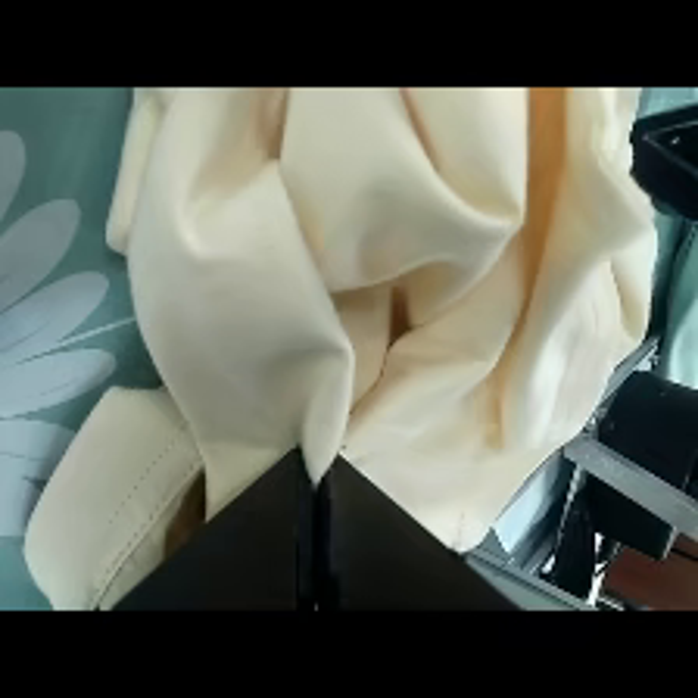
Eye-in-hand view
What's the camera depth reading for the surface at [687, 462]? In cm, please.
53.9 centimetres
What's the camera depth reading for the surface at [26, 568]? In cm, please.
18.6 centimetres
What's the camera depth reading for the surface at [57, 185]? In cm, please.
16.0 centimetres
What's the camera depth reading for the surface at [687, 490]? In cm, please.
54.6 centimetres
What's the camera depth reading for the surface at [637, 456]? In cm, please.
56.0 centimetres
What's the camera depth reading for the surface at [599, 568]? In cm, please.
66.9 centimetres
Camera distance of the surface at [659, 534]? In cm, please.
58.5 centimetres
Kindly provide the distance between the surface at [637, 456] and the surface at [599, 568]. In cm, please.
15.9 centimetres
